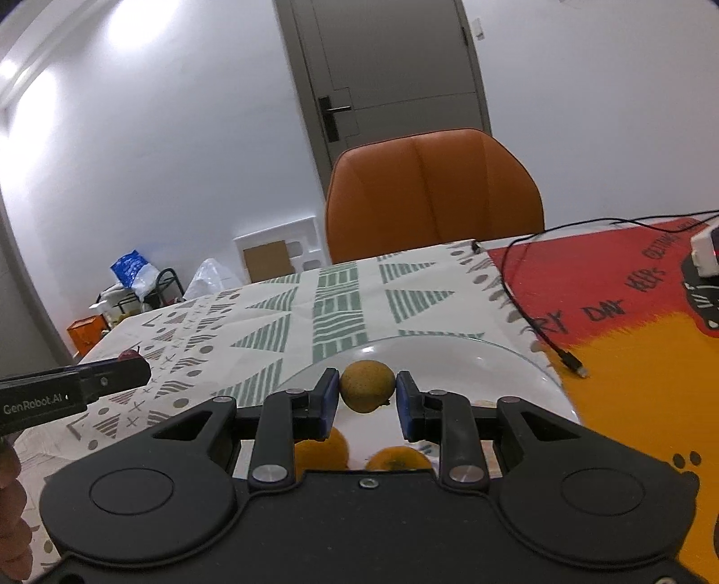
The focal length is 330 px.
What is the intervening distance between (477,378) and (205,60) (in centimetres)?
185.7

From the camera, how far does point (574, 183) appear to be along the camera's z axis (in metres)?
0.904

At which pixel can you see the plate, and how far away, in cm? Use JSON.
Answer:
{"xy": [450, 354], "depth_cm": 23.1}

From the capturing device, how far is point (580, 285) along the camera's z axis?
0.325 metres

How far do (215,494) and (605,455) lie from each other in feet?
0.253

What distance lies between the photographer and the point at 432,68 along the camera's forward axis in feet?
4.325

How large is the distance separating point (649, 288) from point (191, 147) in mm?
1882

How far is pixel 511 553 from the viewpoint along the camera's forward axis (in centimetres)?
3.5

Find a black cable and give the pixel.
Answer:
(573, 364)

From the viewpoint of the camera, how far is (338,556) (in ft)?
0.123

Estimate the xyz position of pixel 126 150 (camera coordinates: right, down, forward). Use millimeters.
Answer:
(-1389, -835, 1407)

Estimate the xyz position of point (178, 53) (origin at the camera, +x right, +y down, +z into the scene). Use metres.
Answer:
(-1.003, -1.276, 1.191)

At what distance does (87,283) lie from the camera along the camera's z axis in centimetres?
176.7

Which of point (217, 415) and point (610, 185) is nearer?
point (217, 415)

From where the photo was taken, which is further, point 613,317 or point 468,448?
point 613,317

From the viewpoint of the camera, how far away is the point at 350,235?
0.658m

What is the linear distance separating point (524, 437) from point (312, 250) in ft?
5.604

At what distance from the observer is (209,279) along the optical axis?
1.575 m

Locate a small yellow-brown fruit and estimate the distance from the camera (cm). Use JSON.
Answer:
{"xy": [366, 391], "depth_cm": 12.2}

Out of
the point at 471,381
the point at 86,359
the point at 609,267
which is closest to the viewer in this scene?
the point at 471,381
